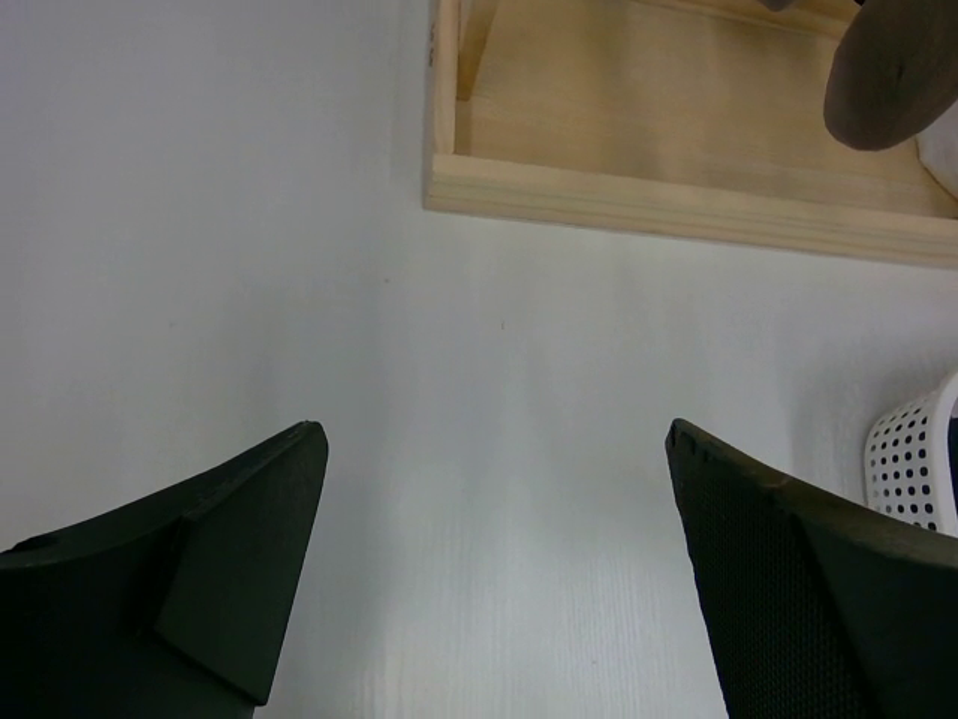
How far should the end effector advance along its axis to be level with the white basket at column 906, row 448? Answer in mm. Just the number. 125
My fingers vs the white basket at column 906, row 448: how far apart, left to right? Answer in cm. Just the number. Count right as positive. 27.9
